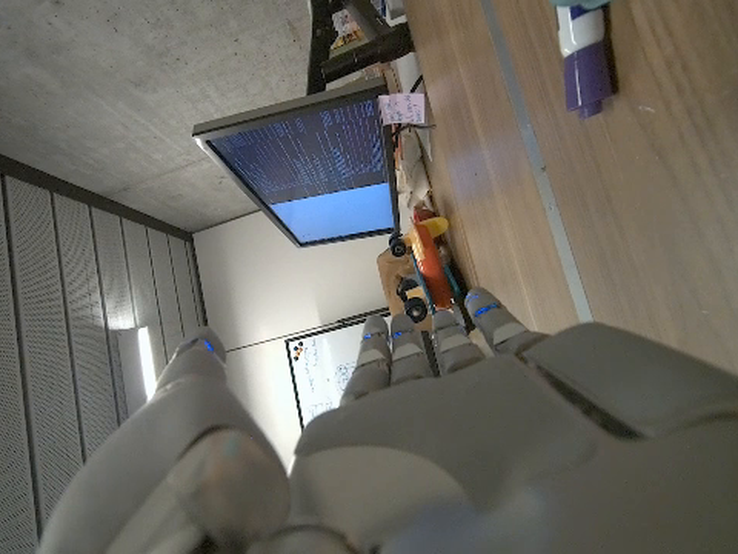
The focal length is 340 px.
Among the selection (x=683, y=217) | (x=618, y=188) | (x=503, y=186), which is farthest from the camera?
(x=503, y=186)

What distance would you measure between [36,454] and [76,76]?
124.9 cm

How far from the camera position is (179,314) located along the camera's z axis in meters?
2.060

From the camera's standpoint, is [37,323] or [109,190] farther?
[109,190]

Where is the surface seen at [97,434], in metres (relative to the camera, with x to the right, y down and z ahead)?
(-1.204, 0.641, 1.348)

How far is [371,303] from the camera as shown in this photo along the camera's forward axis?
2.284 meters

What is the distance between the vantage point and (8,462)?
101.5 cm

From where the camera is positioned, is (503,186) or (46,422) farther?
(46,422)

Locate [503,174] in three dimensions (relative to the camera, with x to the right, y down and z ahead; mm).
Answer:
(124, -88, 343)

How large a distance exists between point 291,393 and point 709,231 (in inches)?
90.40

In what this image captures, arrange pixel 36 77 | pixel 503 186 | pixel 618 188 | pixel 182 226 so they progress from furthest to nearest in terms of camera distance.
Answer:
pixel 182 226, pixel 36 77, pixel 503 186, pixel 618 188

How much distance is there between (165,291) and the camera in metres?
1.980

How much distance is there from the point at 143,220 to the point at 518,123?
7.402 ft

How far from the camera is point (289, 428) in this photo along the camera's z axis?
2.192 meters

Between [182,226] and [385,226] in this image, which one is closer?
[385,226]

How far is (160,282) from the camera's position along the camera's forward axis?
1.963 metres

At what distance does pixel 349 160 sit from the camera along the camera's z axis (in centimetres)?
76.8

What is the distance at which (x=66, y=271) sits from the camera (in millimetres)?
1397

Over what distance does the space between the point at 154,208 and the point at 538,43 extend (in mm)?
2233

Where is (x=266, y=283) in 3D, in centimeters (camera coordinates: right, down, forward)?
(-73.6, 4.6, 235.1)

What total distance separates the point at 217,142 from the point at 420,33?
397 millimetres

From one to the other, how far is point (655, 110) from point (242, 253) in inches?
97.13

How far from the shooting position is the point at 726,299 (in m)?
0.150
